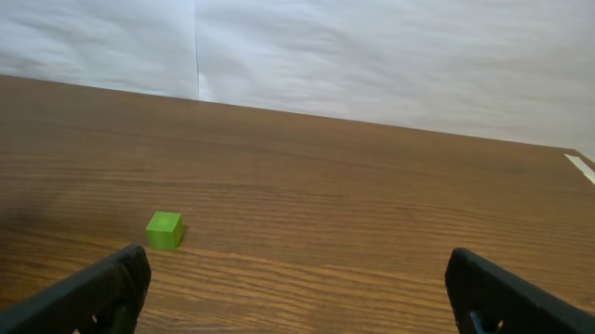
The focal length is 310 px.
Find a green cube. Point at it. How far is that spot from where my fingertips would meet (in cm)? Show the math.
Where the fingertips would meet: at (296, 263), depth ≈ 9.9 cm
Green cube: at (164, 227), depth ≈ 30.2 cm
Forward = object depth − fingertip depth = 30.2 − 9.9 = 20.3 cm
Right of the fingertips ≈ -13.2 cm
Down from the fingertips ≈ 2.7 cm
Straight-line distance = √(forward² + right² + down²) = √(20.3² + (-13.2)² + 2.7²) = 24.4 cm
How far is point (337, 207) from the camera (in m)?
0.392
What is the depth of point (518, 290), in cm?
7.0
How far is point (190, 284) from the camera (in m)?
0.274
